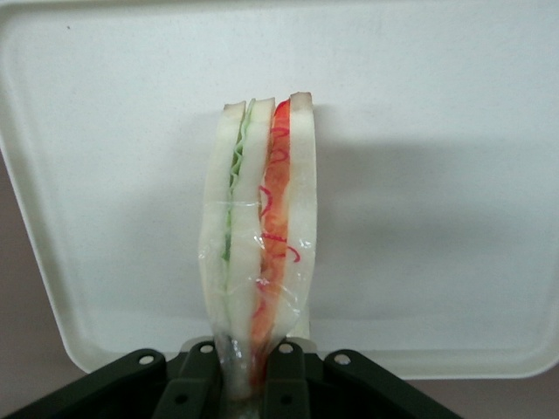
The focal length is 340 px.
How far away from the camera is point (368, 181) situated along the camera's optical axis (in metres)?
0.218

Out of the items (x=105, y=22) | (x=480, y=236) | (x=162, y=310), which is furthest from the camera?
(x=162, y=310)

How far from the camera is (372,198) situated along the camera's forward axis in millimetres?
221

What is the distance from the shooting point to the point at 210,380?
0.096 m

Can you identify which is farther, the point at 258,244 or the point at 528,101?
the point at 528,101

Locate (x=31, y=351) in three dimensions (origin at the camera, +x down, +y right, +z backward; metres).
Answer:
(0.114, -0.208, -0.280)

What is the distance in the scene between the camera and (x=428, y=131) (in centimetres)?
20.5

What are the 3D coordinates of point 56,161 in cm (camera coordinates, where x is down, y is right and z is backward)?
(-3.5, -14.9, -22.2)

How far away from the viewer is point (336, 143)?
211 mm

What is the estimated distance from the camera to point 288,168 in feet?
0.501

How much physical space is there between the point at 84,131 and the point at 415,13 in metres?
0.210

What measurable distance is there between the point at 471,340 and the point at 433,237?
0.311 ft

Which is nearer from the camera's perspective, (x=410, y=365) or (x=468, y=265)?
(x=468, y=265)

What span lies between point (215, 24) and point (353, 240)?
15.8 cm

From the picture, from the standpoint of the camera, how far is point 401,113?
0.665 feet

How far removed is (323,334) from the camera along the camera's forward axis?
260mm

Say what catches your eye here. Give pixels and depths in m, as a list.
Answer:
- tray [437,175]: 0.214 m
- sandwich [260,236]: 0.139 m

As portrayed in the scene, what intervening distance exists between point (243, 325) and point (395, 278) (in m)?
0.147
